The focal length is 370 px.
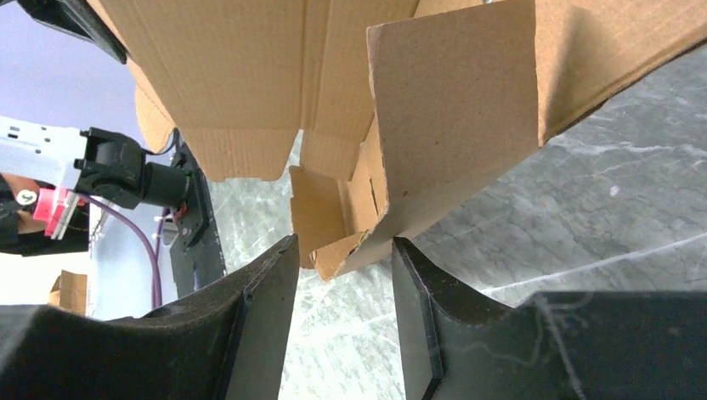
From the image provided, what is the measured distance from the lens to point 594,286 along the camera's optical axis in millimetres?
187

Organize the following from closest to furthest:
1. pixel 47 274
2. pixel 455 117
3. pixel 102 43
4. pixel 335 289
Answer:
1. pixel 455 117
2. pixel 102 43
3. pixel 335 289
4. pixel 47 274

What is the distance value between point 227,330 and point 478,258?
19.4cm

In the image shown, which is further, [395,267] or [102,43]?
[102,43]

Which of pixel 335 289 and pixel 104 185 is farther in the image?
pixel 104 185

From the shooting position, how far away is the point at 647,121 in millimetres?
186

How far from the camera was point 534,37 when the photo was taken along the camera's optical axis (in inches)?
3.89

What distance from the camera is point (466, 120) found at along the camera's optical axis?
101 millimetres

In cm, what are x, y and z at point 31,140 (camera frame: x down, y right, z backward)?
(-6.9, -37.2, -42.8)

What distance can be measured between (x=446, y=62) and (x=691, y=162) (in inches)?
6.20

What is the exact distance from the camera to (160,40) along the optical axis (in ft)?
0.534

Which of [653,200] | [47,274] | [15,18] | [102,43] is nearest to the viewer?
[653,200]

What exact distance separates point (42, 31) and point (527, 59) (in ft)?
2.574

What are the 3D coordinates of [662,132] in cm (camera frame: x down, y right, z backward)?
(-3.4, 15.6, -18.1)

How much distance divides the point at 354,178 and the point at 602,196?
172mm

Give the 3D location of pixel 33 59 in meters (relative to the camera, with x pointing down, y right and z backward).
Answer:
(-0.236, -0.538, -0.623)

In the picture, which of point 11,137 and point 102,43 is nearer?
point 102,43

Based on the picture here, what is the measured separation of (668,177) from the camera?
175 mm

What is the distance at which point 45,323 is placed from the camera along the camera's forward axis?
0.112ft

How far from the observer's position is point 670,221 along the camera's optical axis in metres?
0.172

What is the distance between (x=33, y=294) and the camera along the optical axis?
240.6 cm

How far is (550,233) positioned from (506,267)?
3.2 cm

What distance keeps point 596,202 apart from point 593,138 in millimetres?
37
